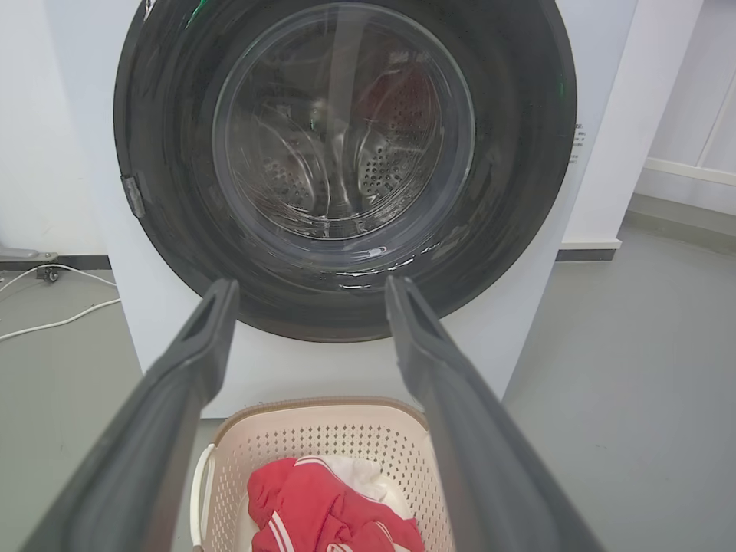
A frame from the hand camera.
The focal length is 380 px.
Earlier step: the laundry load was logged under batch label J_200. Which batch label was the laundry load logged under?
J_200
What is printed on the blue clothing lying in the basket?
The clothing in the basket is not blue; it is mainly red with white stripes, along with something white.
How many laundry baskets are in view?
There is one laundry basket.
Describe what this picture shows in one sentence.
Two gripper fingers reach toward a white front-loading washing machine with a dark round door, with a perforated laundry basket holding red and white fabric in front of it.
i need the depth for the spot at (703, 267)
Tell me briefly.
1304 mm, roughly.
